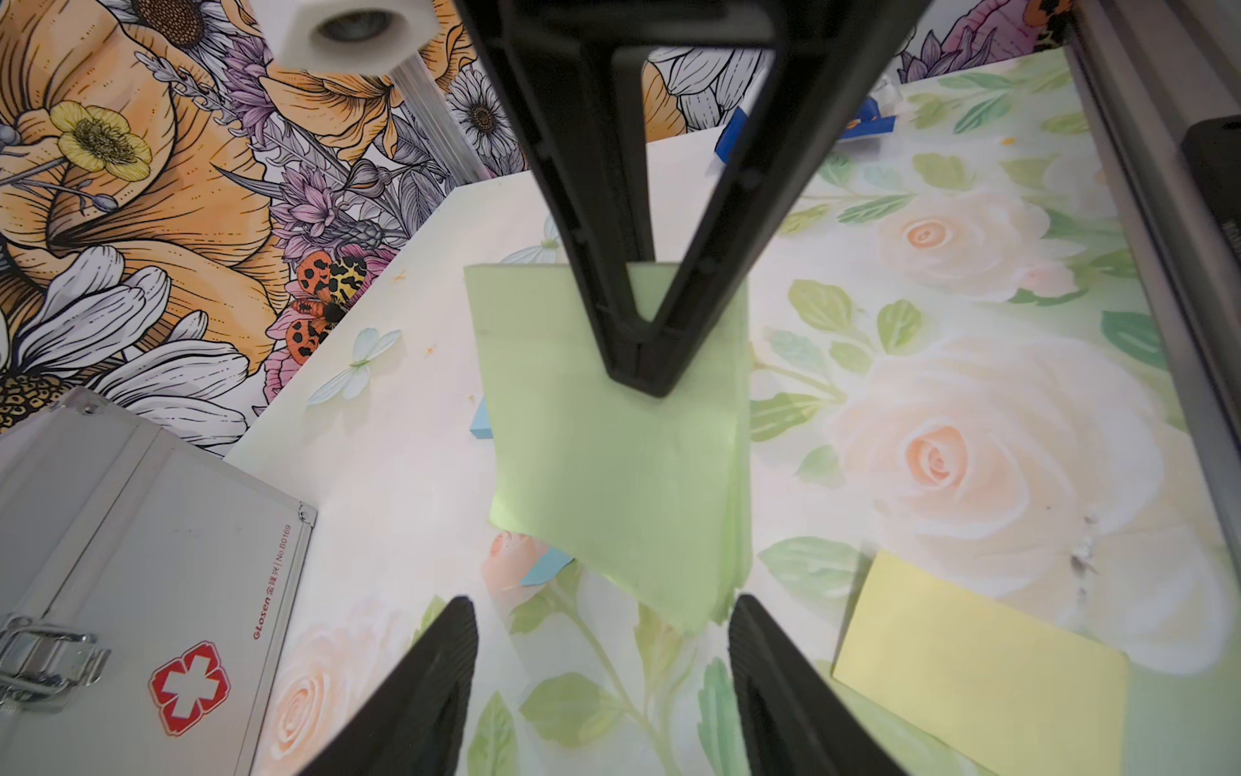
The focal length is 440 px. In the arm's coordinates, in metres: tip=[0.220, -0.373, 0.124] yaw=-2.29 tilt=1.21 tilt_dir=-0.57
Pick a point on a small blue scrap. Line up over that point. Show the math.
Small blue scrap: at (476, 427)
Where the gripper would land: (721, 695)
Gap right in the image ≈ -0.156 m
Gap up in the image ≈ 0.165 m
Image right, in the arm's axes = (cos(yaw), sin(yaw)) = (cos(-2.29), sin(-2.29)) = (-0.659, -0.752)
Image up, in the arm's axes = (-sin(yaw), cos(yaw)) = (0.752, -0.659)
Move = gap right × image right + gap up × image up = -0.156 × (-0.659, -0.752) + 0.165 × (0.752, -0.659) = (0.227, 0.009) m
New position = tip + move = (0.220, -0.373) + (0.227, 0.009) = (0.447, -0.364) m
Length of the move = √(0.227² + 0.009²) = 0.227 m
Lined up already (within 0.02 m)? 0.227 ≥ 0.02, so no
